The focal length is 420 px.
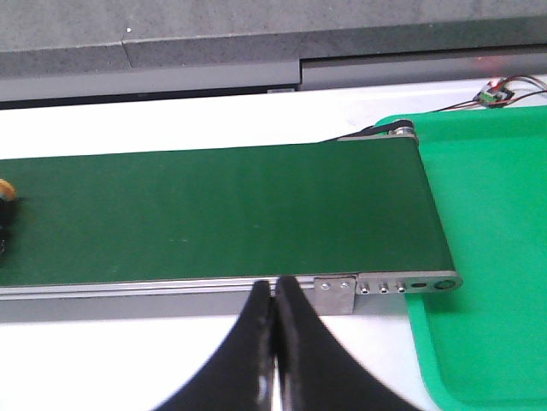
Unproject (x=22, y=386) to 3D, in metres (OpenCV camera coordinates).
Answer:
(-0.214, 0.164, 0.365)

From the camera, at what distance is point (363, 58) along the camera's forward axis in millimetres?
565

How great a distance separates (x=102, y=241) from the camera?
0.37 metres

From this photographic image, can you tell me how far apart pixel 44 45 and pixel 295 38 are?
12.41 inches

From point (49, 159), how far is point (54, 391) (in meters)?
0.22

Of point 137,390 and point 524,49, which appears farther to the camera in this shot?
point 524,49

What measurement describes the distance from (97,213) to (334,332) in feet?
0.79

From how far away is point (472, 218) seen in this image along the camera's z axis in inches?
16.96

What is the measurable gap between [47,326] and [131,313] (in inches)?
3.09

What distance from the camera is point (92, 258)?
1.181 ft

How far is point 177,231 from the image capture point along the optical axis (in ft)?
1.22

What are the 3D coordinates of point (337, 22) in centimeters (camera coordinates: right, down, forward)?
(8.1, -21.1, 51.7)

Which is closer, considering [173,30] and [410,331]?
[410,331]

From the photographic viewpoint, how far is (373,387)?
65 mm

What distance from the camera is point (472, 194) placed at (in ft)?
1.47

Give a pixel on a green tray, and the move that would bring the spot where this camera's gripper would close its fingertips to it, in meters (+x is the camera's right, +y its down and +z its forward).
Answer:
[491,256], offset (0.206, 0.026, 0.287)

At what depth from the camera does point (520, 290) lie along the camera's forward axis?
0.38 meters

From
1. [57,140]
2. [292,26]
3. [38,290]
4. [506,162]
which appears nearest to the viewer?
[38,290]
